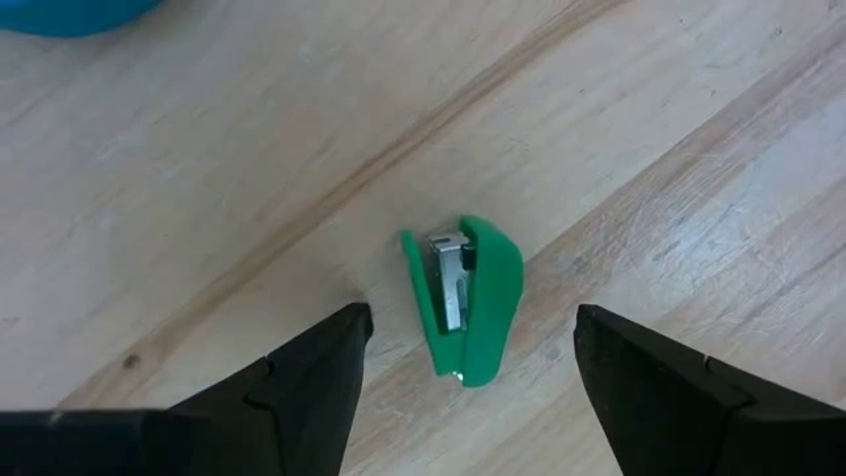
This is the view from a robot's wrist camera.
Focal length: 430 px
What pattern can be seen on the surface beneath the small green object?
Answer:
Diagonal wood grain streaks
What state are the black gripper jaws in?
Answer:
Open and apart
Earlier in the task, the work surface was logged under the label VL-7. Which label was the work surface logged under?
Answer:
The work surface was logged under the label VL-7.
In gripper coordinates, how is the small green stapler located at (465,299) offset from the fingertips? Measure in centimetres. Number only. Count right and down and forward as positive.
Answer:
-0.1, -1.1, -1.0
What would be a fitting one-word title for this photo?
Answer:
Pickup
